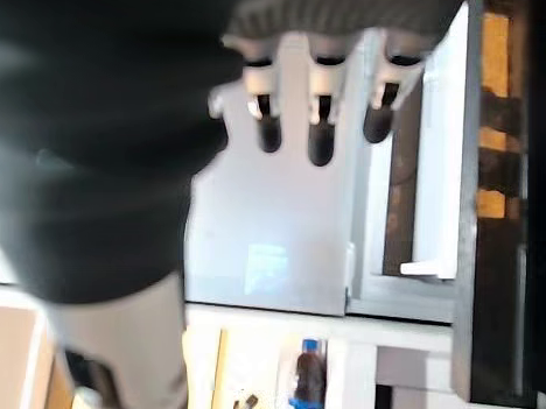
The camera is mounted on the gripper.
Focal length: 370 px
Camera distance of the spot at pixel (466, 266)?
0.185 m
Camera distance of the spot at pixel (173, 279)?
0.074 m
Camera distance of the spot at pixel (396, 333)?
0.447 m
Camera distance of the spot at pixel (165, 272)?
0.071 m
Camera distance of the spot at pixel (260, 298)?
0.515 m
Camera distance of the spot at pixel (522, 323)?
0.174 m
